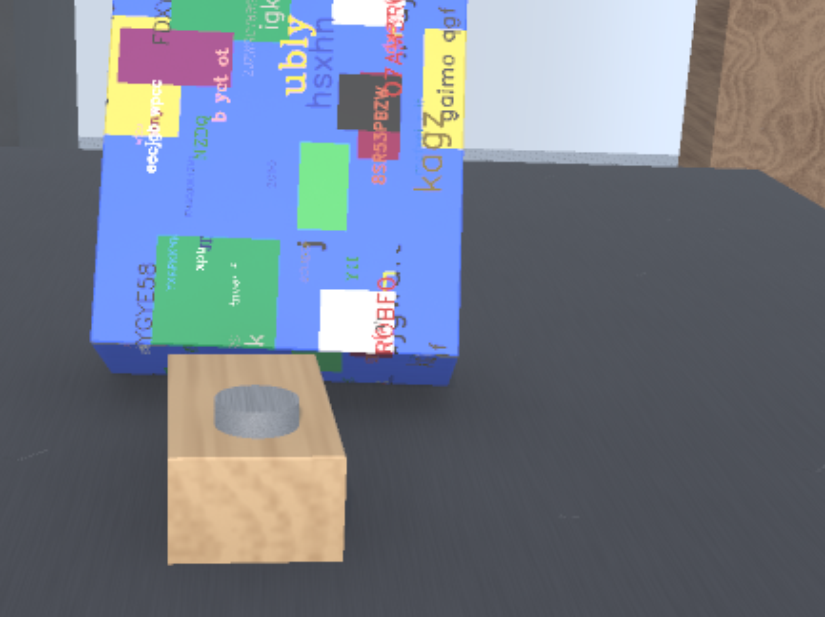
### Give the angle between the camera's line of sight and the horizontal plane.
about 15°

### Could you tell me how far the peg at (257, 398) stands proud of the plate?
about 0.6 cm

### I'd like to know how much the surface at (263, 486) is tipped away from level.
about 90°

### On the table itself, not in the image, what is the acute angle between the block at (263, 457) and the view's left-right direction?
about 81°

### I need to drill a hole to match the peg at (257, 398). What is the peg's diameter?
about 2.0 cm

